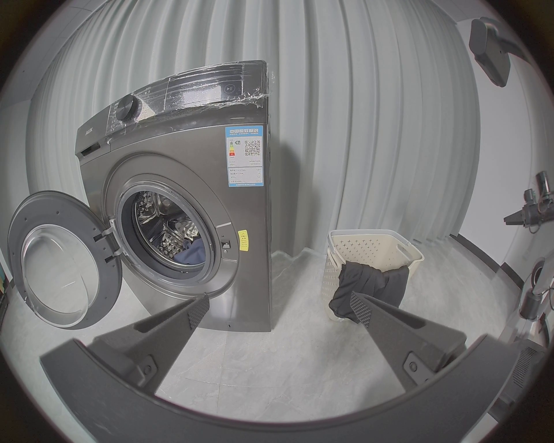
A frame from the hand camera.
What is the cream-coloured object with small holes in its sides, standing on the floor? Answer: It is a plastic laundry basket.
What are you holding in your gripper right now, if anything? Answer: Nothing
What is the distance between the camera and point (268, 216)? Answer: Roughly 0.316 m.
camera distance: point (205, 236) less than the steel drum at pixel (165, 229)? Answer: Yes.
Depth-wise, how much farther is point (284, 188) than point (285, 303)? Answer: Roughly 0.163 m.
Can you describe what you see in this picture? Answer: A dark grey front-loading washing machine stands with its round door open in front of a pale curtain, with a cream basket holding dark cloth on the floor to its right and open gripper jaws in the foreground.
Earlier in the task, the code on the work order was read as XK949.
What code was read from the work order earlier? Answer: XK949
